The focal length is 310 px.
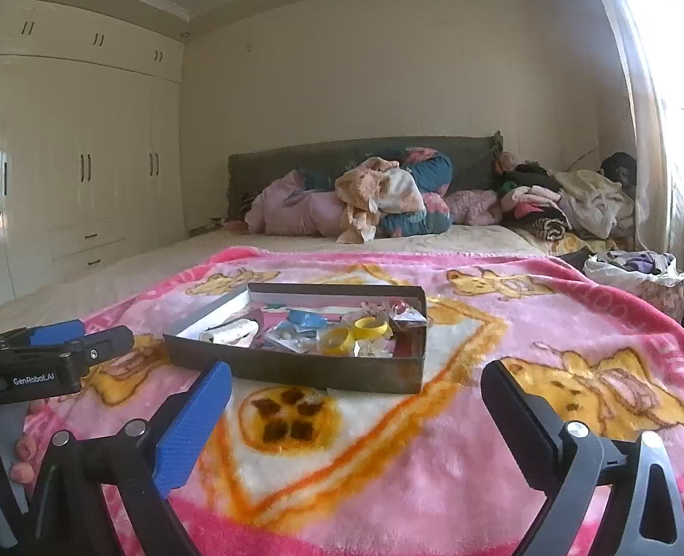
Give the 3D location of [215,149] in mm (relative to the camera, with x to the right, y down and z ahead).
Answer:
(-1207, -1210, 2582)

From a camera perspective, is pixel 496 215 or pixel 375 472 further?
pixel 496 215

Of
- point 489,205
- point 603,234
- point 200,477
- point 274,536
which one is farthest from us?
point 489,205

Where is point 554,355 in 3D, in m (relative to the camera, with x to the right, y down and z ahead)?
(0.244, 0.090, 0.287)

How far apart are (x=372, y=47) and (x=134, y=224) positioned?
252.3 cm

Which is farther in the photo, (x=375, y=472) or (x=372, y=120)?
(x=372, y=120)

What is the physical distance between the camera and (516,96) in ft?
5.985

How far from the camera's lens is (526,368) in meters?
0.272

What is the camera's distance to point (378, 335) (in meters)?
0.313

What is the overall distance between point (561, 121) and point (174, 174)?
353.6 centimetres

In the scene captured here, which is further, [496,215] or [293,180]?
[293,180]

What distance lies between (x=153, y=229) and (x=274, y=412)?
2.865 metres

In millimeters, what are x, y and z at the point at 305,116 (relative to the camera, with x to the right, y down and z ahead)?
(-311, -1336, 2313)

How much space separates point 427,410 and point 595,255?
155.9cm

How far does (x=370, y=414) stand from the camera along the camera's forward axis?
0.243m

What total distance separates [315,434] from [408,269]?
531mm

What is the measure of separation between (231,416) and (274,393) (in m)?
0.049

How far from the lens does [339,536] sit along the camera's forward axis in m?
0.136

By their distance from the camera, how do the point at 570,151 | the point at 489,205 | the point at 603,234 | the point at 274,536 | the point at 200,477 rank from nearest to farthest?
the point at 274,536 < the point at 200,477 < the point at 603,234 < the point at 489,205 < the point at 570,151

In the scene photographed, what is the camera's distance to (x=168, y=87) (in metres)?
2.342

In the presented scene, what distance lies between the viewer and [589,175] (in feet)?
4.536

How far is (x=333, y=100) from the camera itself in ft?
7.292

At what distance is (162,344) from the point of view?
15.05 inches
